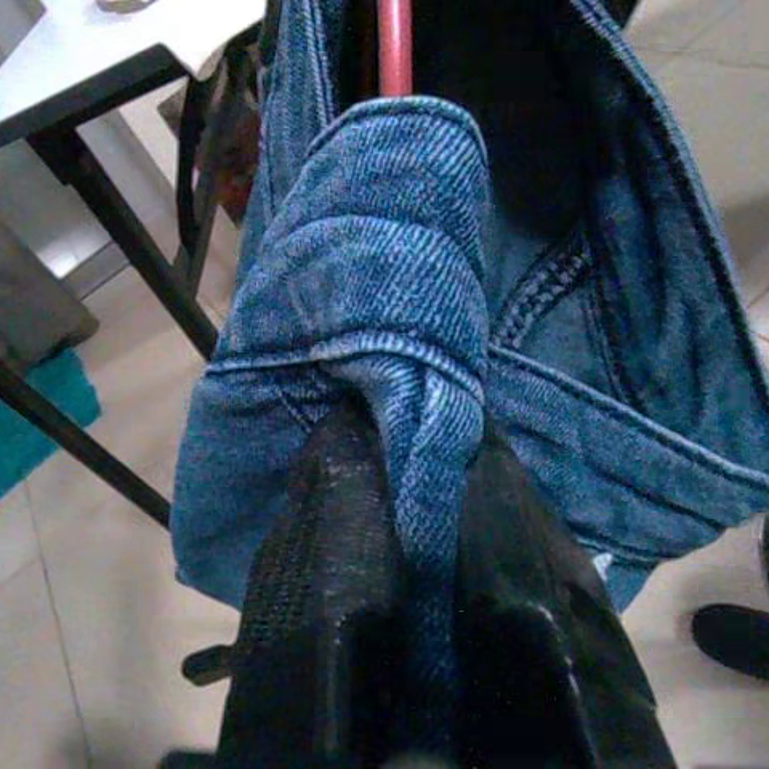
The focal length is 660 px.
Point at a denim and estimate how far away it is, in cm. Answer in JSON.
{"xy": [465, 260], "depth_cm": 8.1}
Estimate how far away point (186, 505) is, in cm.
12.4
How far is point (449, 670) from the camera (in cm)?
6.5
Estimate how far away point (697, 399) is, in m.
0.123
